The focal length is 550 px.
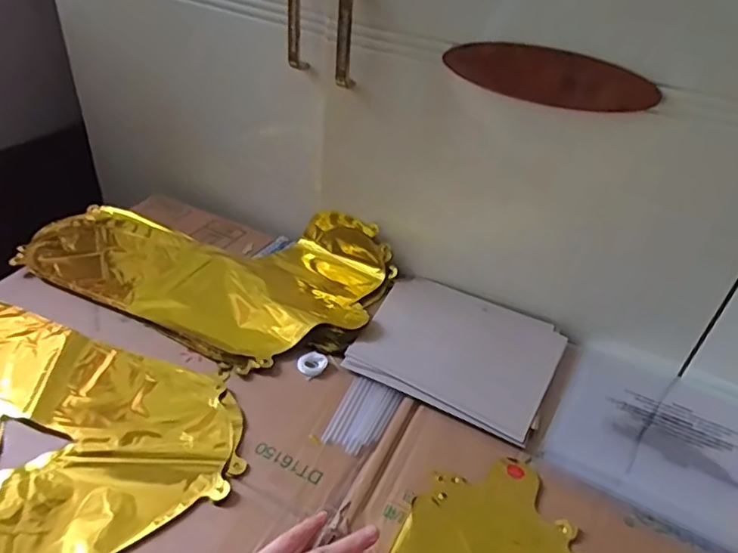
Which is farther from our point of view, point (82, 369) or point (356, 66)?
point (356, 66)

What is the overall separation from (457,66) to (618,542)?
449 millimetres

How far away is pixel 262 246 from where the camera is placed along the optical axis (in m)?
0.74

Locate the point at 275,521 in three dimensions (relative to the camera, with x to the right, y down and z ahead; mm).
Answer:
(-74, 193, 435)

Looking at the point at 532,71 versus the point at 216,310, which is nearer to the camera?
the point at 532,71

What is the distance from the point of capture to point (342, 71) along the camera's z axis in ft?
1.90

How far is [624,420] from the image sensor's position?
54.8 cm

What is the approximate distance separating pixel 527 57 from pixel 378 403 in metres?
0.36

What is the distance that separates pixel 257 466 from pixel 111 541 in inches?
4.68

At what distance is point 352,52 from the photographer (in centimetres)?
57.2

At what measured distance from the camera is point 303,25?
0.60 metres

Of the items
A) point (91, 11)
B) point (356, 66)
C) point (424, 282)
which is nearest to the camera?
point (356, 66)

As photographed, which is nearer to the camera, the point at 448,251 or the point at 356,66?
the point at 356,66

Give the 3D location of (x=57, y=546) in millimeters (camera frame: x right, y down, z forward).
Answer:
(-227, 197, 403)

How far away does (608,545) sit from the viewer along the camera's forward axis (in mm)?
443

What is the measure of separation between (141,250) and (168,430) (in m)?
0.32

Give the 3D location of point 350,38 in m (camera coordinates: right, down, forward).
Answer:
(-0.019, -0.241, 0.560)

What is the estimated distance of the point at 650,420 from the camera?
1.816 feet

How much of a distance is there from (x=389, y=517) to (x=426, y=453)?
0.236ft

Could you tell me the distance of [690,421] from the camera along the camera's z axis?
0.56 metres

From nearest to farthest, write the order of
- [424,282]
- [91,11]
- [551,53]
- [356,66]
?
[551,53], [356,66], [424,282], [91,11]

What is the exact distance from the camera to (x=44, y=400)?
493mm

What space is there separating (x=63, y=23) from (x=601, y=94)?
0.82 meters
